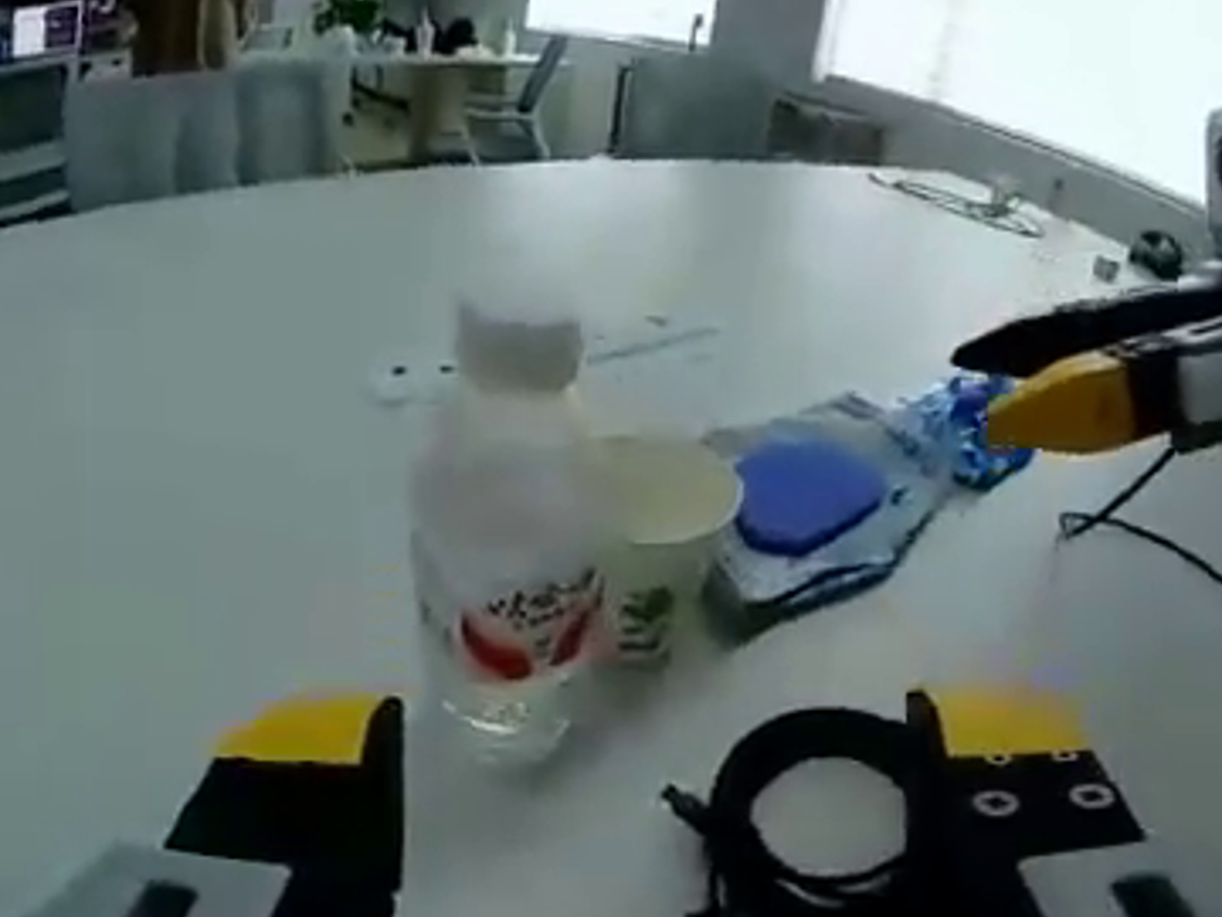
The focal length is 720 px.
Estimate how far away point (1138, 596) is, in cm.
36.7
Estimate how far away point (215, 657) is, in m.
0.25
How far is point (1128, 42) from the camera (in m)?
1.81
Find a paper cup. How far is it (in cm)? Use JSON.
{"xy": [677, 494], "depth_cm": 28.5}
